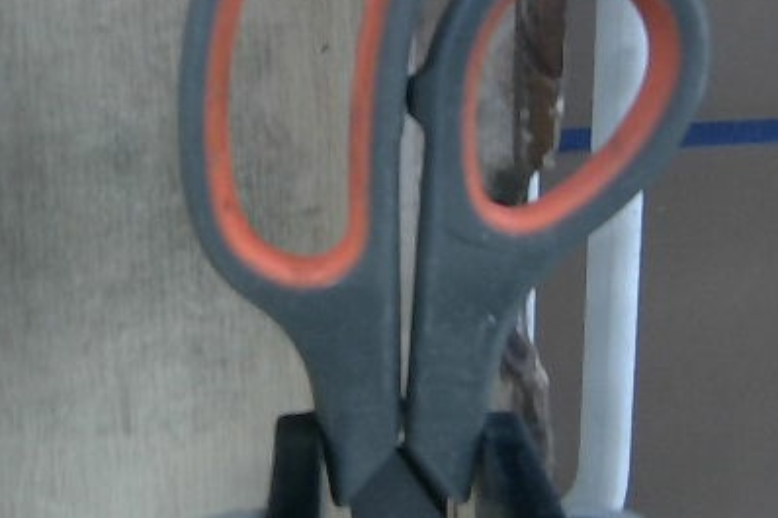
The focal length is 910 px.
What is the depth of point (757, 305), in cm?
37.9
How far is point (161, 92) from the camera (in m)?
0.221
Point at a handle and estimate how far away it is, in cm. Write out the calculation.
Position in the image: (333, 300)
Opposite edges: (180, 149), (398, 165)
Apparent span = √((398 - 180)² + (165 - 149)²) = 219 px
Physical span ≈ 3.4 cm
Distance = focal length × physical span / apparent span = 910 × 3.4 / 219 = 14.1 cm
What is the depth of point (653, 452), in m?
0.385
